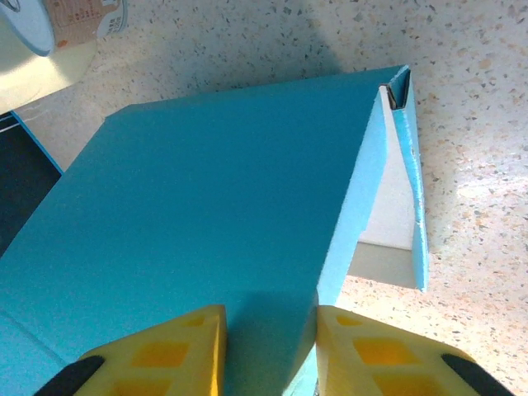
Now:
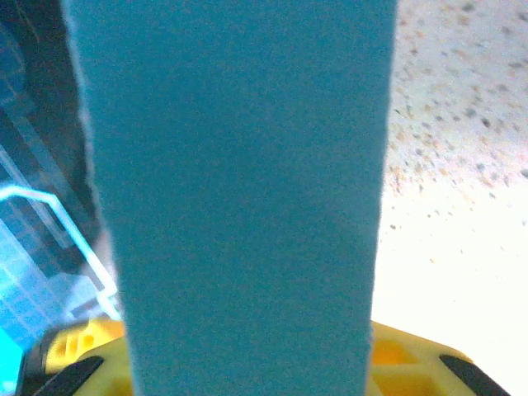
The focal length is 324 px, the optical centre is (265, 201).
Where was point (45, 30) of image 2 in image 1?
[3, 170]
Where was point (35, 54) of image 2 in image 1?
out of view
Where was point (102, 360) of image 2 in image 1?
on the gripper
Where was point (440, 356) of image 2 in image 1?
on the gripper
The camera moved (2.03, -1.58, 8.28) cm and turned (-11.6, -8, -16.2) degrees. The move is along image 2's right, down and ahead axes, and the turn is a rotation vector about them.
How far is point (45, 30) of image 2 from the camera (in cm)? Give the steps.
Same point in image 1: (3, 170)
Lens distortion: small
With the camera's turn undone = (3, 170) rotated by (11.6, 8, 16.2) degrees = (84, 44)
Parallax in x = 84 - 45 = 39 px
Pixels from centre = 84 - 265 = -181 px
Depth = (focal length * move right - pixels from centre * move ahead) / parallax = (324 * 2.03 - (-181) * 8.28) / 39 = (657.72 - (-1498.68)) / 39 = 2156.4 / 39 = 55.3 cm
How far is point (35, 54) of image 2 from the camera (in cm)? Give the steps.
Same point in image 1: out of view, so can't triangulate
Estimated depth ~ 56.1 cm
